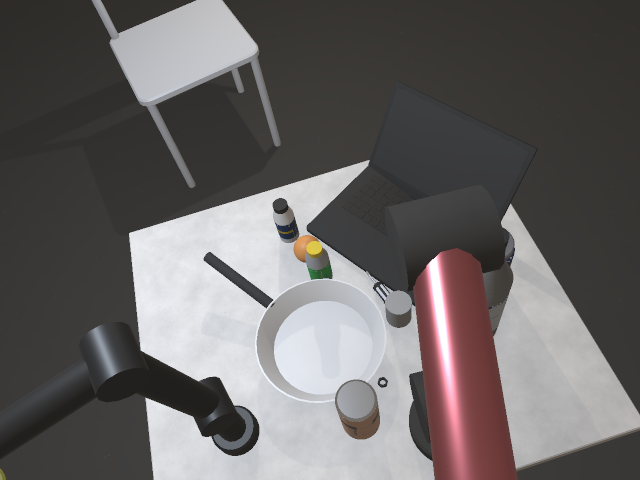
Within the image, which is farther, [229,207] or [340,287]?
[229,207]

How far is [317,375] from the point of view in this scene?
3.305 feet

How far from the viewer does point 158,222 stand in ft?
6.906

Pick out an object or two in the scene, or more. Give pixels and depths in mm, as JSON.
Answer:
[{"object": "pan", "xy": [314, 335], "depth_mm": 1051}, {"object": "bottle", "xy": [285, 221], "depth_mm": 1112}]

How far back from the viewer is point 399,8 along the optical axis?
2.617 metres

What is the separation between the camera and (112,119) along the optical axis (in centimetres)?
245.5

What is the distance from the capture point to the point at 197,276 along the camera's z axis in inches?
45.72

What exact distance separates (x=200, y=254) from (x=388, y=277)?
1.335 feet

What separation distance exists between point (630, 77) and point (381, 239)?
1.656 metres

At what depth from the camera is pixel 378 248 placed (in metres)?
1.127

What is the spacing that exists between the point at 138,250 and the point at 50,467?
2.900 feet

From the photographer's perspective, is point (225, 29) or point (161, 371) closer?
point (161, 371)

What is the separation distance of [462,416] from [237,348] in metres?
0.613

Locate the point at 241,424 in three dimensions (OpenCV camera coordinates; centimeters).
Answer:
(-13.0, 30.5, 91.7)

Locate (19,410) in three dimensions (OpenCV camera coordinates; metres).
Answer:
(-0.332, 0.188, 0.612)

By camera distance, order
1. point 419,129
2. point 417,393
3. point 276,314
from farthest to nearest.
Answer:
point 419,129 → point 276,314 → point 417,393

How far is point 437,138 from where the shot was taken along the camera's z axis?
3.679ft

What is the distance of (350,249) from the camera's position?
3.722ft
